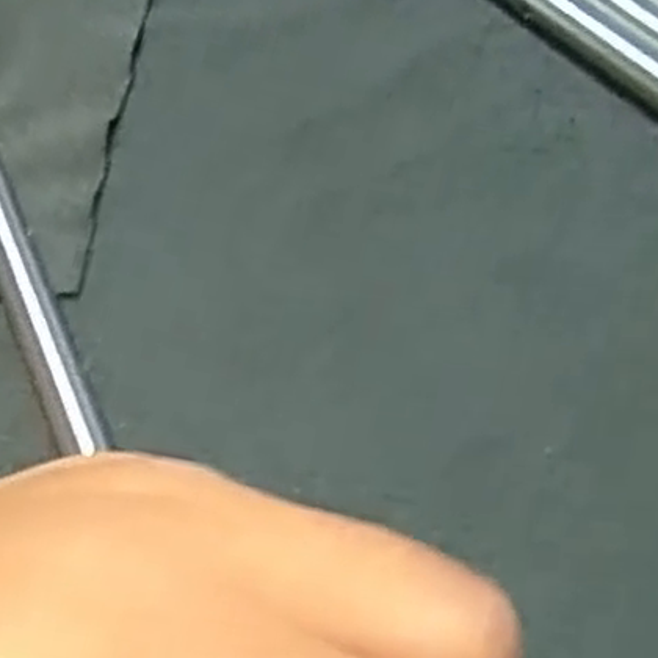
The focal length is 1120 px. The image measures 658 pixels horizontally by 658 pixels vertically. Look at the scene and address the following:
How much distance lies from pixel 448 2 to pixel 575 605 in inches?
4.62

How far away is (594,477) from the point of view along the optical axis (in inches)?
6.39

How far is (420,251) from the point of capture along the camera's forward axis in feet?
0.606

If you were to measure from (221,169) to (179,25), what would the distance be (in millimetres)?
37

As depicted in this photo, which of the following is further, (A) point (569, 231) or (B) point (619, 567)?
(A) point (569, 231)

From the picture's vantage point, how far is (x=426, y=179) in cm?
19.3

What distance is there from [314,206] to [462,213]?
1.01 inches

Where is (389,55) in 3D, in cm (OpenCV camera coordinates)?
(1.1, -5.1, 20.7)

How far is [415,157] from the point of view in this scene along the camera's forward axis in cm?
19.5

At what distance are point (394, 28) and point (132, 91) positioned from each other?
51 mm

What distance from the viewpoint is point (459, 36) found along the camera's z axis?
208mm

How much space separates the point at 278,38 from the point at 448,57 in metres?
0.033

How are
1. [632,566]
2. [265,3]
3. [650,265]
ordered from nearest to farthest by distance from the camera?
[632,566]
[650,265]
[265,3]

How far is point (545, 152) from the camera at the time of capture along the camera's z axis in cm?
19.2

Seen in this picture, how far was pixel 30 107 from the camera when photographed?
8.23 inches

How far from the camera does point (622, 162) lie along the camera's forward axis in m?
0.187

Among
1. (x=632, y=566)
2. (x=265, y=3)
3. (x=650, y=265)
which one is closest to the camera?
(x=632, y=566)

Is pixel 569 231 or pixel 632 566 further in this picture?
pixel 569 231

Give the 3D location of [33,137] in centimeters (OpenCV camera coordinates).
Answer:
(-5.3, -3.5, 20.5)

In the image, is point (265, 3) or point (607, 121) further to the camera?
point (265, 3)

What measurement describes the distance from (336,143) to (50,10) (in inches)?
2.57

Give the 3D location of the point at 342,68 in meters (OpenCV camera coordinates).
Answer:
(0.003, -0.049, 0.207)

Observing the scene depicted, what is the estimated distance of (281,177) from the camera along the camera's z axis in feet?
0.643
